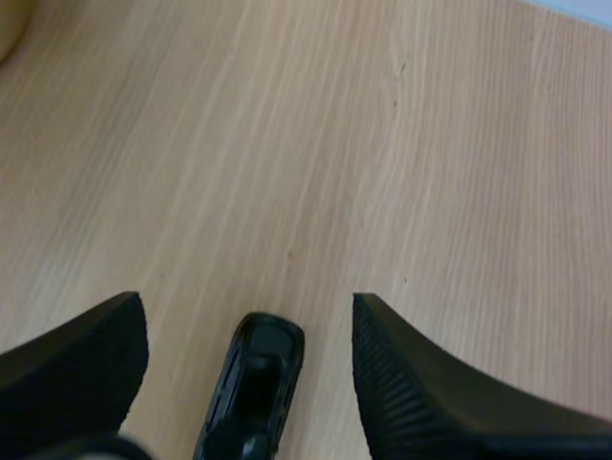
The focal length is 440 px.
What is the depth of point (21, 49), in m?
0.200
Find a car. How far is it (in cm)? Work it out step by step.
Pixel: (253, 380)
Edges: (217, 382), (289, 404)
Span in pixels = √((289 - 217)² + (404 - 382)²) = 75 px
True span ≈ 2.7 cm
Depth = focal length × true span / span in pixels = 440 × 2.7 / 75 = 15.8 cm
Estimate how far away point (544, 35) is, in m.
0.257
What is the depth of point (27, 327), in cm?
16.7
